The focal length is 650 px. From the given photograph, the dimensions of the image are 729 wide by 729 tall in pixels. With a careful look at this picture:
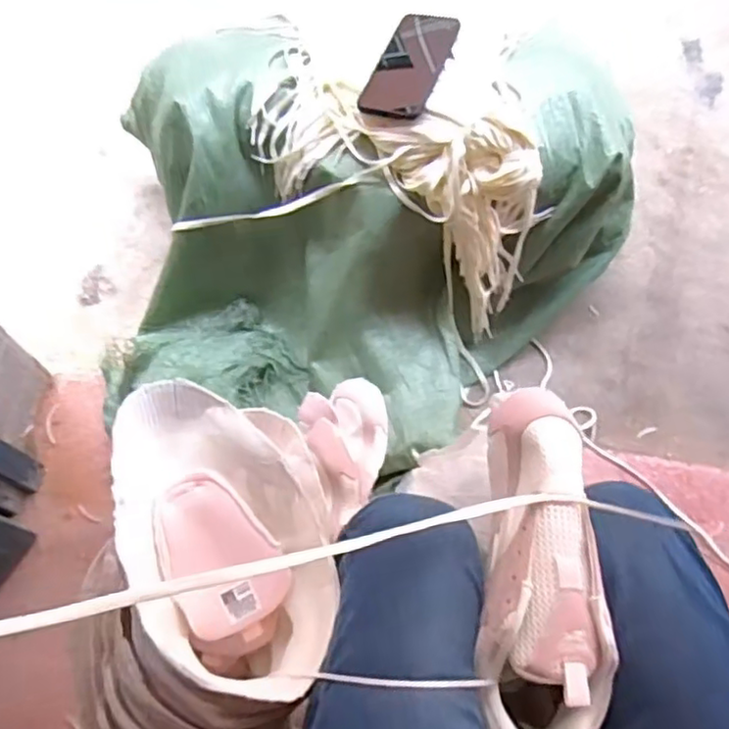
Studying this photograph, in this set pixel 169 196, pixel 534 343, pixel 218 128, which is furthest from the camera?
pixel 534 343

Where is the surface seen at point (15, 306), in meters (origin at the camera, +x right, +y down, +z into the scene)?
(-0.560, -0.093, 1.045)

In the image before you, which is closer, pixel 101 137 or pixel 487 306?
pixel 487 306

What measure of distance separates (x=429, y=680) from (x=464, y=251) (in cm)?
57.0

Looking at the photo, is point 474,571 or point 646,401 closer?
point 474,571

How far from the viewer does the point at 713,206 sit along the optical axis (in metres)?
1.189

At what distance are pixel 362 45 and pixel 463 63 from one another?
0.435ft

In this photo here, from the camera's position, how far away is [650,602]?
0.438m

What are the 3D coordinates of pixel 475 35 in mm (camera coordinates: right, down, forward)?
(143, -422, 836)

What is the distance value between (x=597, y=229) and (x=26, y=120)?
3.594 feet

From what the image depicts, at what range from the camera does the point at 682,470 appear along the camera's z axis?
0.932 metres

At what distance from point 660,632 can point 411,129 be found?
22.95 inches

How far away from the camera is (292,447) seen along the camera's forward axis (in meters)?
0.521

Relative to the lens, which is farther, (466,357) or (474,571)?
(466,357)

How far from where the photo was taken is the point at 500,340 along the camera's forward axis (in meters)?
1.012

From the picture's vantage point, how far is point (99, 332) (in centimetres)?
104.3

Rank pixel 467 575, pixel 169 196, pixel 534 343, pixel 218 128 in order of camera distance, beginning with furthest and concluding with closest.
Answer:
pixel 534 343, pixel 169 196, pixel 218 128, pixel 467 575

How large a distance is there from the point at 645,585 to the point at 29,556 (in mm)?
758

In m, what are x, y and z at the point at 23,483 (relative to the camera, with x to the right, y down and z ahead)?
(-0.455, 0.159, 0.868)

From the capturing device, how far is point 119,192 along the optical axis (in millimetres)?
1194

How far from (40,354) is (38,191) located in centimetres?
34.4

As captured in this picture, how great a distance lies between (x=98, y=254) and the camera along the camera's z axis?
1125 millimetres

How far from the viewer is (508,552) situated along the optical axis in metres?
0.443
